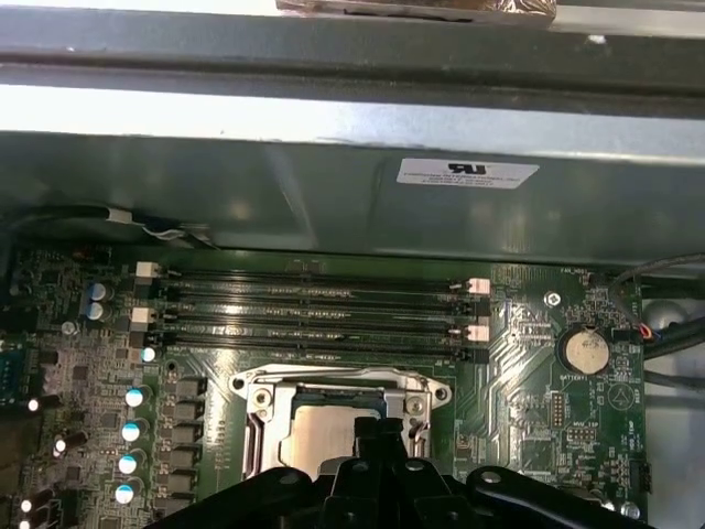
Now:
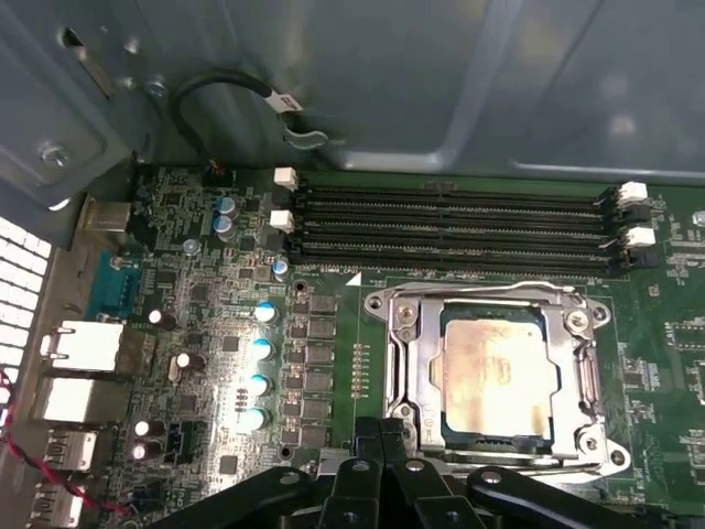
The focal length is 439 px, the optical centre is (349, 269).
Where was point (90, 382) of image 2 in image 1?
out of view
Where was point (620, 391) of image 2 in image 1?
[451, 464]
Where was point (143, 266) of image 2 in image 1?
[27, 346]
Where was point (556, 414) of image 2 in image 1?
hidden
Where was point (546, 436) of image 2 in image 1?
hidden
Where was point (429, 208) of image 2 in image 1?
[292, 290]
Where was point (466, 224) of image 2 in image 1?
[326, 307]
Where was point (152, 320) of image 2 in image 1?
[32, 407]
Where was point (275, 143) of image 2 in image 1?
[138, 234]
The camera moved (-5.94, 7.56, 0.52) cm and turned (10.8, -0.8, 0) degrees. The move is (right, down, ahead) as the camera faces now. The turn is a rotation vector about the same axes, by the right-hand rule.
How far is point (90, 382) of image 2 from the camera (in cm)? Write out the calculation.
In image 1: out of view, so can't triangulate
Depth by eye ≈ 14.8 cm
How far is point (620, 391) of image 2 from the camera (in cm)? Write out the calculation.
In image 1: (451, 464)
Lens distortion: small
With the camera's turn undone = (451, 464) rotated by (-10.8, 0.8, 0) degrees = (469, 575)
Disparity in y = 575 − 391 = 184 px
Pixels from centre = 575 − 269 = 306 px
Depth = (focal length × move down − pixels from centre × move ahead) ÷ disparity = (439 × 7.56 − 306 × 0.52) ÷ 184 = (3318.84 − 159.12) ÷ 184 = 3159.72 ÷ 184 = 17.2 cm
